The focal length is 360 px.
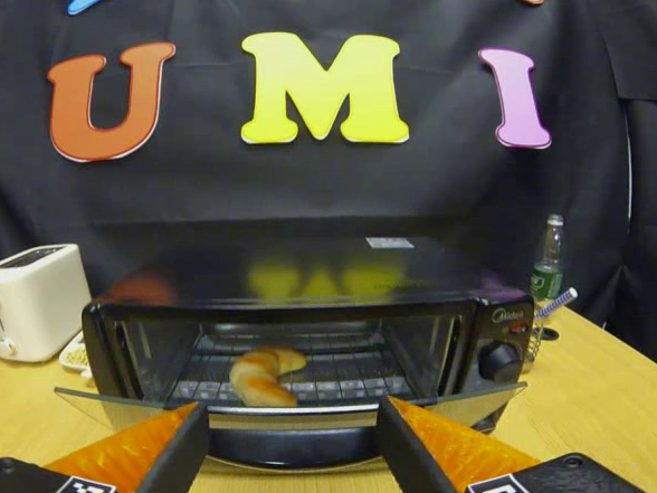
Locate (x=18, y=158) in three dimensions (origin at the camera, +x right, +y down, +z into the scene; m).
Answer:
(-0.671, -0.235, 0.540)

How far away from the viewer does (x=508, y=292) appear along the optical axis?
0.729 feet

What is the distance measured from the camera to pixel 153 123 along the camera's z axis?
0.599 meters

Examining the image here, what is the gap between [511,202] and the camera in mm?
703

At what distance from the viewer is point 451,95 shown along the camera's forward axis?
0.664 m

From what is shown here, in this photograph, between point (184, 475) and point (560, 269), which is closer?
point (184, 475)

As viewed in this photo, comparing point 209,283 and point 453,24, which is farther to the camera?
point 453,24

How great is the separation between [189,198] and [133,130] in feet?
0.667

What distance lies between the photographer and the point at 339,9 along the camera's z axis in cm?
62.4

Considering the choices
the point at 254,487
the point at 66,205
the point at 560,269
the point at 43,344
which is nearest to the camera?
the point at 254,487

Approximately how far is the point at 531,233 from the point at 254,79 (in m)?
0.695

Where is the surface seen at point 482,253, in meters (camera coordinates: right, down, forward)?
(0.327, 0.013, 0.708)

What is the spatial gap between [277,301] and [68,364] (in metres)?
0.369

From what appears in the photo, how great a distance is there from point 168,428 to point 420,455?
0.095 metres

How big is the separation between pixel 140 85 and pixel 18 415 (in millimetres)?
687

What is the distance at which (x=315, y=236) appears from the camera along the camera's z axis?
26.07 inches

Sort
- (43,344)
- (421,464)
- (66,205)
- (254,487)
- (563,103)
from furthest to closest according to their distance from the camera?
(563,103) > (66,205) > (43,344) > (254,487) > (421,464)

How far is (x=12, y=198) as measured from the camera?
549mm

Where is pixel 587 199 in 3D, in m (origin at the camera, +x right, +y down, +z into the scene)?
(0.636, -0.136, 0.699)

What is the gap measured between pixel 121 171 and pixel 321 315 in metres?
0.600

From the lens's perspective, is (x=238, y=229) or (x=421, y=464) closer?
(x=421, y=464)

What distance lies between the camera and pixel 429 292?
228mm

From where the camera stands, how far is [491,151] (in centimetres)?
68.2
